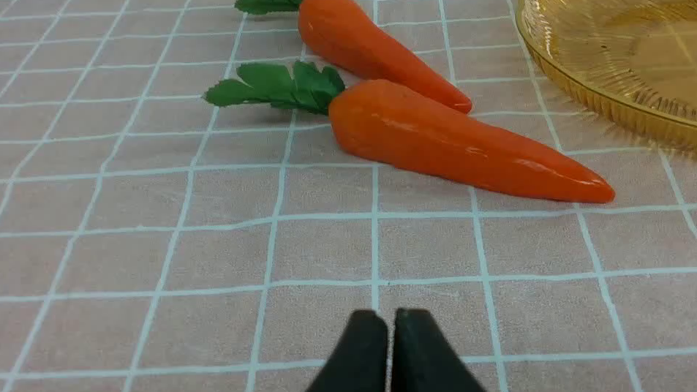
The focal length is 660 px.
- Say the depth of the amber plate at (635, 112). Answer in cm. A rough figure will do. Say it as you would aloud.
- thirty-two centimetres
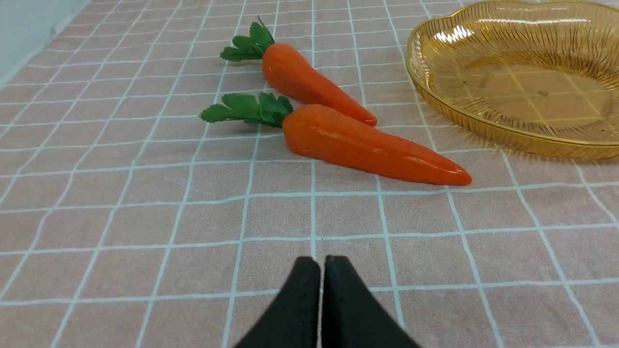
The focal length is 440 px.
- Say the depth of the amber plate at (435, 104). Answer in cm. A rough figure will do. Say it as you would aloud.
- thirty-seven centimetres
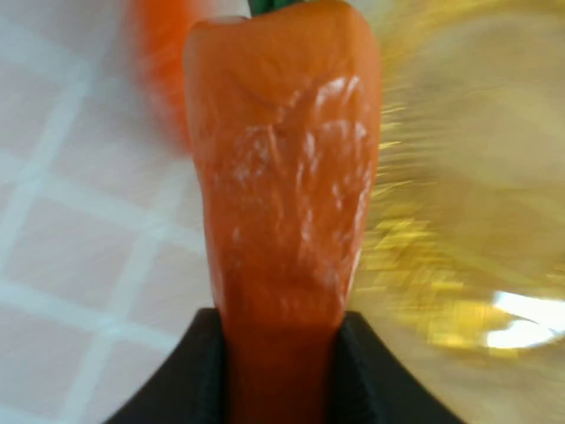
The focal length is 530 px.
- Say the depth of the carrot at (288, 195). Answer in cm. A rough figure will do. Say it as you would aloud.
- nine centimetres
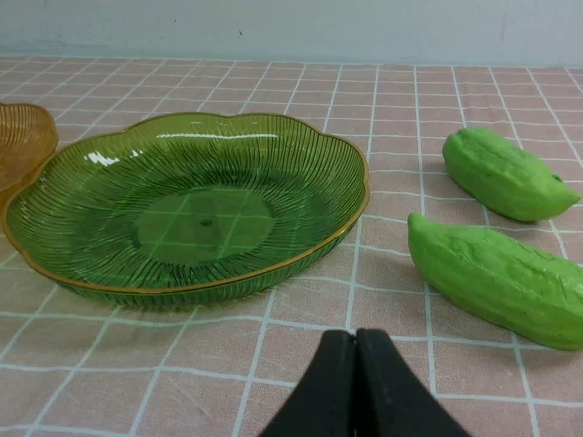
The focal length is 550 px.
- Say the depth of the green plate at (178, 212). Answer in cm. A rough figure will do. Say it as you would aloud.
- forty-five centimetres
